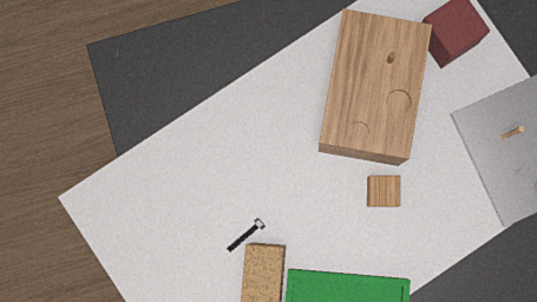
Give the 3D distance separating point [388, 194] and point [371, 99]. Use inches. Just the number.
4
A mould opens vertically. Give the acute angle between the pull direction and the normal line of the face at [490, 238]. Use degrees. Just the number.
1
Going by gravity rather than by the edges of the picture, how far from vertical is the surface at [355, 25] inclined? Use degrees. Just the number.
90
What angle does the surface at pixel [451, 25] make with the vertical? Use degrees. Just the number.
90
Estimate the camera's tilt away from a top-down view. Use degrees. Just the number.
8
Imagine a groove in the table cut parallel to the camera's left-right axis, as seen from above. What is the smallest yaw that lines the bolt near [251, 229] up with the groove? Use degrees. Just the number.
40
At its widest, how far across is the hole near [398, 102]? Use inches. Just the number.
1
